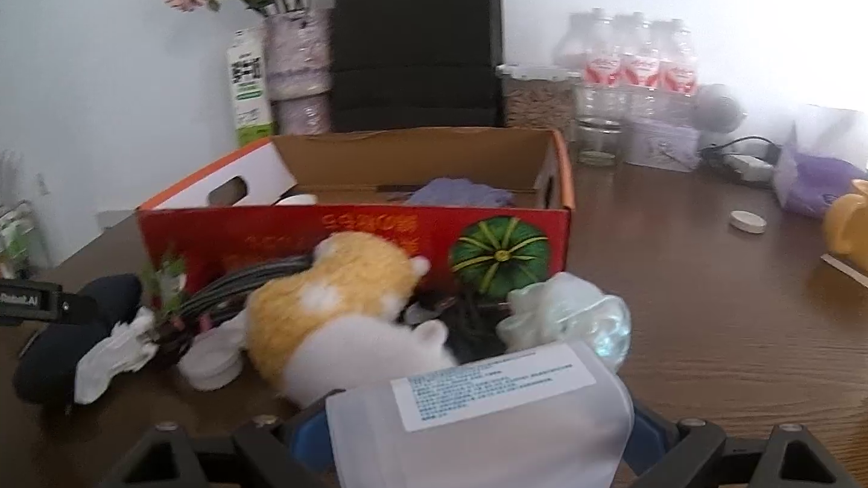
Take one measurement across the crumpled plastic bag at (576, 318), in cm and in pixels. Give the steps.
Actual size: about 6.1 cm
Endpoints: (509, 307), (631, 328)
Size in pixels = sqrt((631 - 509)^2 + (328 - 307)^2) = 124 px
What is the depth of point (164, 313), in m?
0.245
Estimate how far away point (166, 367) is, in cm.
23.1
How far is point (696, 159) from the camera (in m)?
0.570
